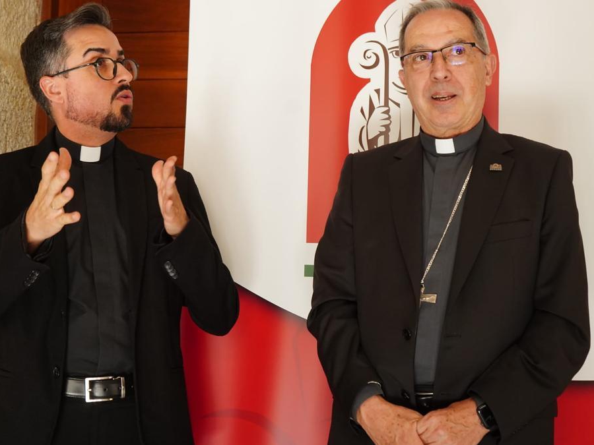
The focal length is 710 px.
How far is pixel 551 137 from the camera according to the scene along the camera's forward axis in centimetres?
277

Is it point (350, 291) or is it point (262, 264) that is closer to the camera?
point (350, 291)

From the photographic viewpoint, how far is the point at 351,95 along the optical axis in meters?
2.94

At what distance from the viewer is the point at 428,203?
2.15 meters

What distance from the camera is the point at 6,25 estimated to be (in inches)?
119

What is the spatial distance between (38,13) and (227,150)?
1.12 metres

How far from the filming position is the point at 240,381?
9.63 feet

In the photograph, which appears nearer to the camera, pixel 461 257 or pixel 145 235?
pixel 461 257

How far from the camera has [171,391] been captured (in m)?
2.32

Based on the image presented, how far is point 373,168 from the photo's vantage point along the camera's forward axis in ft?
7.43

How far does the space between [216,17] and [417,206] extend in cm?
146

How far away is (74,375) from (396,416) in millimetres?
1034

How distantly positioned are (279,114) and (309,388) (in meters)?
1.14

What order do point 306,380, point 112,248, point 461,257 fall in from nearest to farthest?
1. point 461,257
2. point 112,248
3. point 306,380

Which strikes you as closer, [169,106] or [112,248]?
[112,248]

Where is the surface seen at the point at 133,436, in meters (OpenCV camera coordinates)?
(-0.51, 0.67, 2.25)

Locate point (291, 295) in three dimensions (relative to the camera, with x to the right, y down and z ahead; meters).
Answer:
(-0.02, 0.30, 2.91)

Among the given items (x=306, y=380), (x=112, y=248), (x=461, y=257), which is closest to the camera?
(x=461, y=257)

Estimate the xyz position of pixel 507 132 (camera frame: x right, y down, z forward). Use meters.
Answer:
(0.84, -0.36, 2.80)

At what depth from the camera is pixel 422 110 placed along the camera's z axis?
2.23 meters

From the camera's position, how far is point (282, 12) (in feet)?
9.92

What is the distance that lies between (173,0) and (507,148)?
1.85 meters

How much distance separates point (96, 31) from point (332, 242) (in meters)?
1.21
